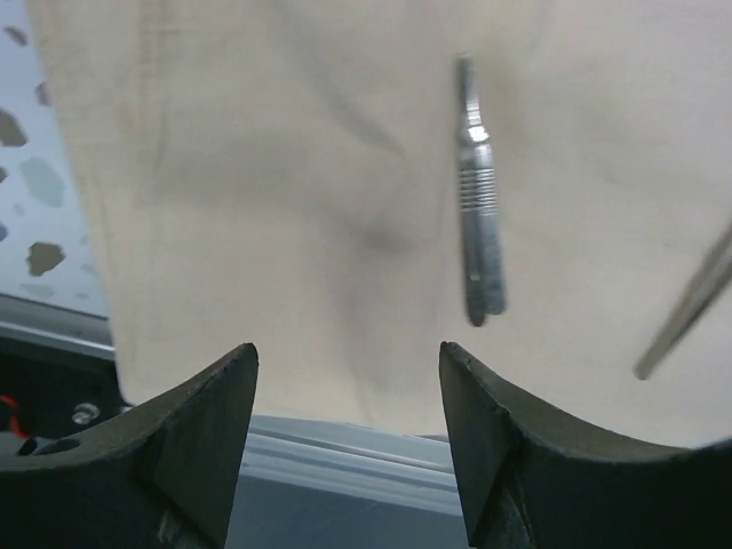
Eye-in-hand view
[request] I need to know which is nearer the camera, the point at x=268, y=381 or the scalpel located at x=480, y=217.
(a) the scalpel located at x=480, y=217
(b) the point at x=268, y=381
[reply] (a)
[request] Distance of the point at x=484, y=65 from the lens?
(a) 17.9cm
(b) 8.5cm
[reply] (a)
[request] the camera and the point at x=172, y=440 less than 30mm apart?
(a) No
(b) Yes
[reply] (a)
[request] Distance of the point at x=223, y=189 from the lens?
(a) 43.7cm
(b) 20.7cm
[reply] (b)
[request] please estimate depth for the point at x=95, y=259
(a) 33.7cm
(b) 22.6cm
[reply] (b)
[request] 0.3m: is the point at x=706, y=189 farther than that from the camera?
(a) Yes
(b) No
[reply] (b)
